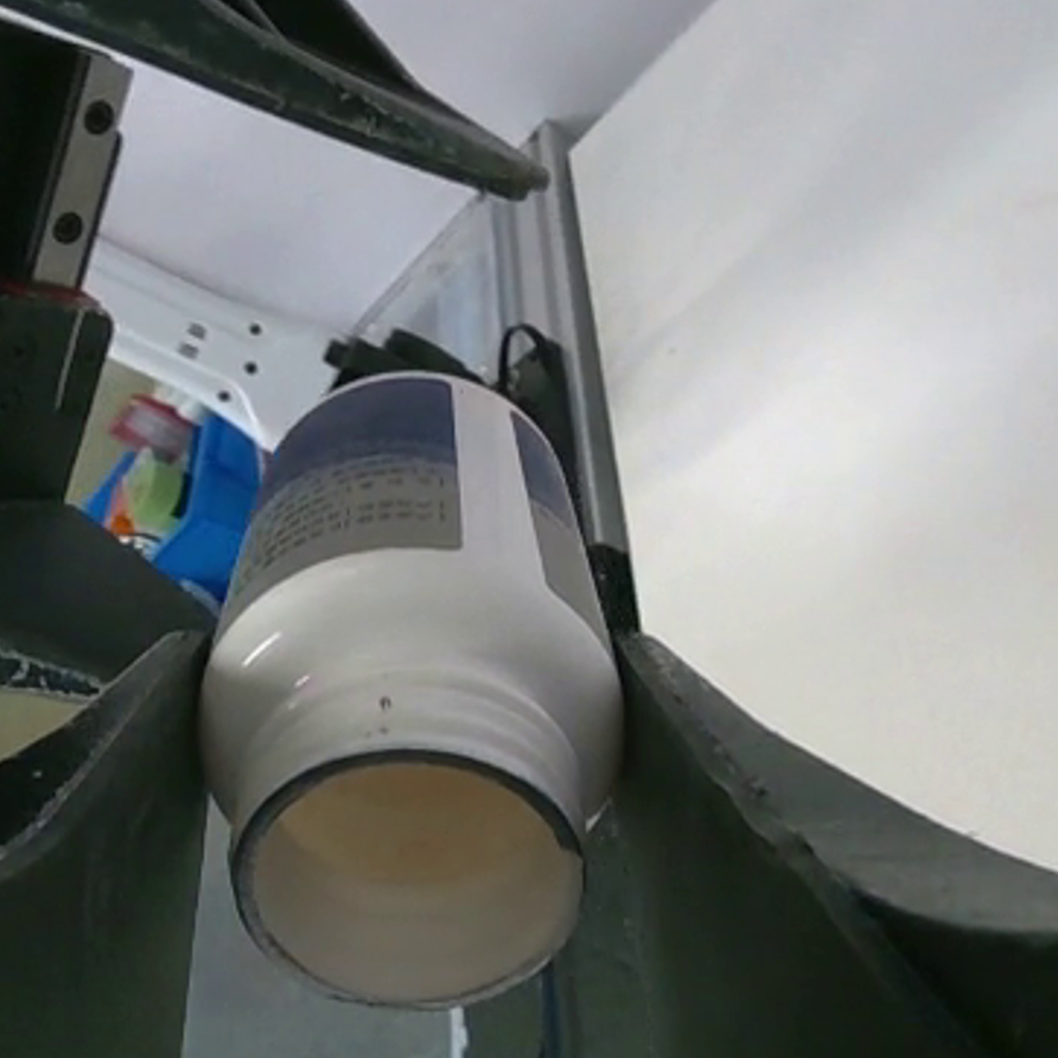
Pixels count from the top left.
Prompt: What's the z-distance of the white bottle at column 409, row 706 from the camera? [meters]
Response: about 0.109 meters

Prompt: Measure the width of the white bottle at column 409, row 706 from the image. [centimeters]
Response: about 4.5 centimeters

